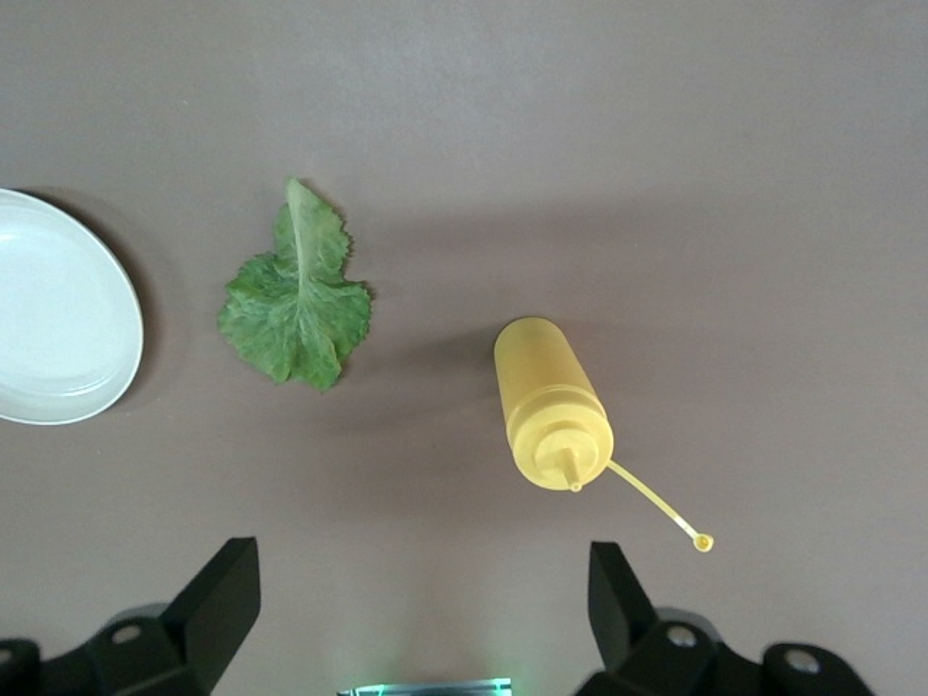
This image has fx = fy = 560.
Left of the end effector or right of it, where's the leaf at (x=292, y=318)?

Confirmed: left.

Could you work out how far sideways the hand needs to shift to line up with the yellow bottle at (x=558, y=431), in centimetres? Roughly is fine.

My estimate is 7 centimetres right.

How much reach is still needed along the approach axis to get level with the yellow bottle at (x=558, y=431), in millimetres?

Around 164 millimetres to go.

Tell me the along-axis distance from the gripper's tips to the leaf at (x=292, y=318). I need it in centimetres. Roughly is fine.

31 centimetres ahead.

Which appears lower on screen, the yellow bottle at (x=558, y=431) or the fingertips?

The fingertips are lower in the photo.

